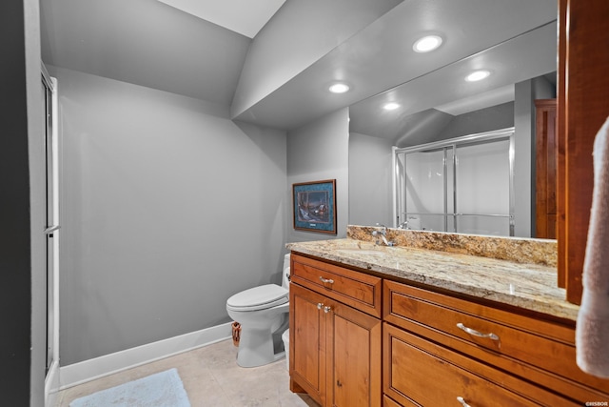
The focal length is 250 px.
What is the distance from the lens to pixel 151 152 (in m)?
2.13

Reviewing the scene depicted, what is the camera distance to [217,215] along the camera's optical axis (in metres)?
2.43

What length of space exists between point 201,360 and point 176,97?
88.1 inches

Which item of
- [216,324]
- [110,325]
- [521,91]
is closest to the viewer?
[521,91]

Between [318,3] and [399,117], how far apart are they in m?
0.87

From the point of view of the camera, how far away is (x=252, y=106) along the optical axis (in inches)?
85.6

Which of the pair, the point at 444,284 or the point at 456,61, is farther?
the point at 456,61

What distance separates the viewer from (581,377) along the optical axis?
0.62 metres

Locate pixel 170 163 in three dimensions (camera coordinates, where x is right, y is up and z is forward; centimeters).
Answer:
(-116, 35, 221)

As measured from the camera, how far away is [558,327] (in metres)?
0.65

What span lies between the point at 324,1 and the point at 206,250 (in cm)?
210

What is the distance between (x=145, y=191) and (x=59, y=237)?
24.2 inches

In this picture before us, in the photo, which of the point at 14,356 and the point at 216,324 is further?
the point at 216,324

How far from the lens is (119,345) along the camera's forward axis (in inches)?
78.0

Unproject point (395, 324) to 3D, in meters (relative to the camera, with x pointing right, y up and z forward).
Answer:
(0.37, -0.49, 1.04)

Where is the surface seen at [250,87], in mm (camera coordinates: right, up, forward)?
(-459, 992, 2172)

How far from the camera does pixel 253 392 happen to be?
170 cm

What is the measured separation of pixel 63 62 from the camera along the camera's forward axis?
178 cm

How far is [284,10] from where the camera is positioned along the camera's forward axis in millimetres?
1696

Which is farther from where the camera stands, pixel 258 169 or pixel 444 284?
pixel 258 169

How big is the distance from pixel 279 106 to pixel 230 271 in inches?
63.5

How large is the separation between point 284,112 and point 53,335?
236 centimetres

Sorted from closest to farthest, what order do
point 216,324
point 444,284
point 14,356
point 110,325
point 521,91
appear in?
1. point 14,356
2. point 444,284
3. point 521,91
4. point 110,325
5. point 216,324
